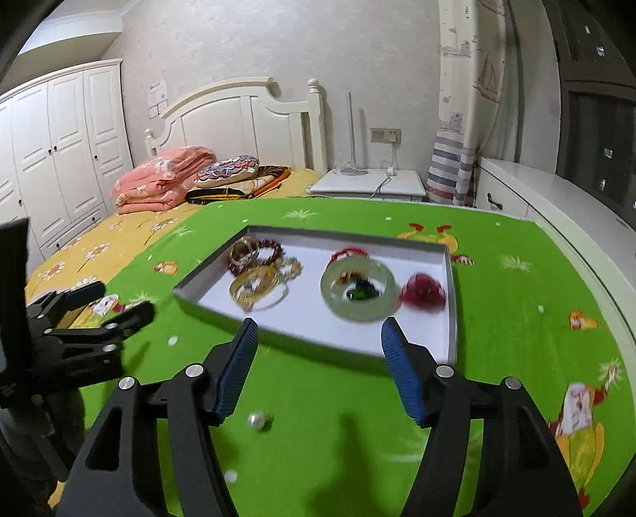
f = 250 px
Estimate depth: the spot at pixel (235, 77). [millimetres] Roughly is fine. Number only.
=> 1176
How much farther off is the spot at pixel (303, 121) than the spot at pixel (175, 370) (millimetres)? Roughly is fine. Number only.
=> 1058
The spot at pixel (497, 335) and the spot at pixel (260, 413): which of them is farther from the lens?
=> spot at pixel (497, 335)
